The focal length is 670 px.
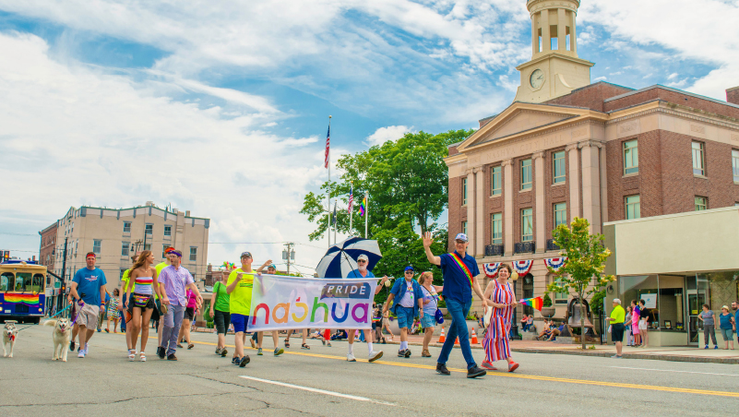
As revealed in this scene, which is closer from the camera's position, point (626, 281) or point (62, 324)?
point (62, 324)

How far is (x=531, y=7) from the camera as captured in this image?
165 ft

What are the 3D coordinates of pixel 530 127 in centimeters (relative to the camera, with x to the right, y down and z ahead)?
(1038, -522, 4343)

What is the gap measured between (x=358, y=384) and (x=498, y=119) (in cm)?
3866

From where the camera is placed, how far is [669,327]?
28191 millimetres

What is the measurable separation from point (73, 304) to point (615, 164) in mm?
33758

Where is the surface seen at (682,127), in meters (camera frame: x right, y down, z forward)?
(17.70, -4.57, 38.00)

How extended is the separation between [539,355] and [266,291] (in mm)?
10091

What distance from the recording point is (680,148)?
37.7 m

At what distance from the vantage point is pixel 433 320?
14803 mm

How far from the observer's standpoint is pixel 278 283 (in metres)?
12.0

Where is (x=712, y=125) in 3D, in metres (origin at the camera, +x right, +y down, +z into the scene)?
(20.22, -4.86, 39.57)

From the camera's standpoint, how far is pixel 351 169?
58.8m

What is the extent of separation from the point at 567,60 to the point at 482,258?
1593 cm

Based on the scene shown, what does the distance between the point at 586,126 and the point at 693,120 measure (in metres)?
5.92

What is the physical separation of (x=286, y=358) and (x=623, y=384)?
6264 millimetres

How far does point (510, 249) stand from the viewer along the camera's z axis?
43.8 m

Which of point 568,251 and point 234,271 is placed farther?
point 568,251

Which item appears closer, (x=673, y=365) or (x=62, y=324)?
(x=62, y=324)

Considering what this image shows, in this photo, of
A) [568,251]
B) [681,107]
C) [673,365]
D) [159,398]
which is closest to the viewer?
[159,398]

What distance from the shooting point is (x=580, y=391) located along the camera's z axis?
8178mm

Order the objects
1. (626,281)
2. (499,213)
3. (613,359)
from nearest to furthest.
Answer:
(613,359), (626,281), (499,213)

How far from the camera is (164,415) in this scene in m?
6.19
